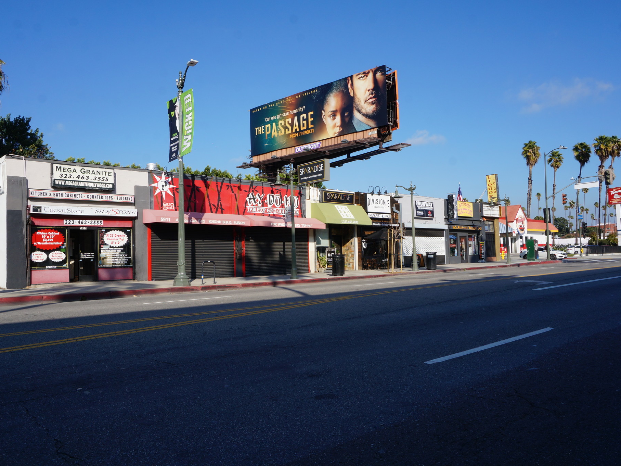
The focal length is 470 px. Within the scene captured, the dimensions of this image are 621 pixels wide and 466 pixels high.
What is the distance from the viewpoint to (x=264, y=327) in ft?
26.8

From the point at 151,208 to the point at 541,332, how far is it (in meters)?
18.2

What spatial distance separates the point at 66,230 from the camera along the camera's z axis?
19.5m

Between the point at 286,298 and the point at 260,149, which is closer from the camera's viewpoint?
the point at 286,298

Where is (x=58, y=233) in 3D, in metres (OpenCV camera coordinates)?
(-10.34, 0.00, 19.31)

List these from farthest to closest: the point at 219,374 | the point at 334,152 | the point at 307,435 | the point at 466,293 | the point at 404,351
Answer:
the point at 334,152, the point at 466,293, the point at 404,351, the point at 219,374, the point at 307,435

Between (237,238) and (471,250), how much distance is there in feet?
76.4

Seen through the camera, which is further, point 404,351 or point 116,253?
point 116,253

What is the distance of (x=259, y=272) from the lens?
25406mm

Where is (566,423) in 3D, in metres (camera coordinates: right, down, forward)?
(2.08, 1.55, 3.75)

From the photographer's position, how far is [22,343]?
7051mm

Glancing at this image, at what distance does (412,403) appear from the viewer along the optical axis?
4216mm

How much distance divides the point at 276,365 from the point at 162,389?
1393 mm

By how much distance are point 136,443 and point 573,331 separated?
6.78 meters

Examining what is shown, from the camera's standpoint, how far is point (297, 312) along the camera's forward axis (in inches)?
390

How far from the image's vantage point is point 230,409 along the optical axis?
4144 millimetres

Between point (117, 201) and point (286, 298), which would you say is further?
point (117, 201)

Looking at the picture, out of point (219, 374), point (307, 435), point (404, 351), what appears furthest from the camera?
point (404, 351)

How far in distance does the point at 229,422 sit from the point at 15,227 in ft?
58.4

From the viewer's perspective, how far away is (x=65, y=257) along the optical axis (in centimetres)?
1954

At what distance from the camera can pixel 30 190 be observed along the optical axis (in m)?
18.4

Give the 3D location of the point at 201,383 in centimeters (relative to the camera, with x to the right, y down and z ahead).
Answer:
(-115, 158, 493)

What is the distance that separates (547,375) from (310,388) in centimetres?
262
